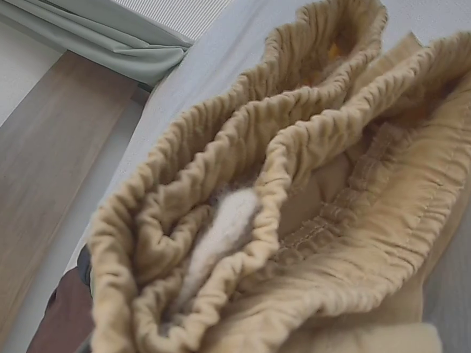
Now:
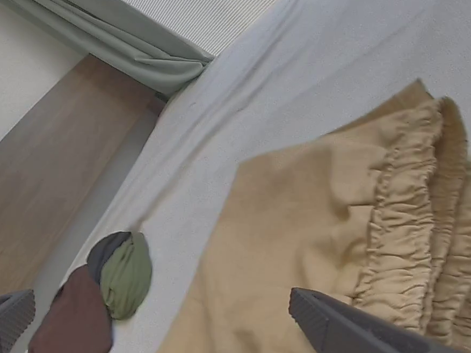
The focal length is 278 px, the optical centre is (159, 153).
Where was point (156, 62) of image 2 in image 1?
[136, 52]
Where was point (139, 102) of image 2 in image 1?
[122, 94]
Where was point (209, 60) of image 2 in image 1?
[189, 45]
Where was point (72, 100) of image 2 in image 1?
[54, 99]
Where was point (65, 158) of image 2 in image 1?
[52, 158]
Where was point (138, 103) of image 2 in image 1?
[121, 96]
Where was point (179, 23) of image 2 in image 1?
[156, 10]
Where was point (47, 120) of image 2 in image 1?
[30, 121]
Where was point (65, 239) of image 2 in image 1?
[59, 241]
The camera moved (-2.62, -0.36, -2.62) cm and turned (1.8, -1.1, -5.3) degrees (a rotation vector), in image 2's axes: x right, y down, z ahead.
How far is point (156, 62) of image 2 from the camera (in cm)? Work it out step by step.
Match in image 1: (136, 52)
Lens distortion: small
With the camera's turn undone = (136, 52) rotated by (-1.8, 1.1, 5.3) degrees = (150, 60)
Parallax in x = 150 - 156 = -6 px, too small to triangulate
Depth: about 115.8 cm
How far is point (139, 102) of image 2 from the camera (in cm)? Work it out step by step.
Match in image 1: (122, 94)
Lens distortion: small
With the camera's turn undone = (122, 94) rotated by (-1.8, 1.1, 5.3) degrees = (133, 100)
Parallax in x = 133 - 139 = -6 px, too small to triangulate
Depth: about 131.9 cm
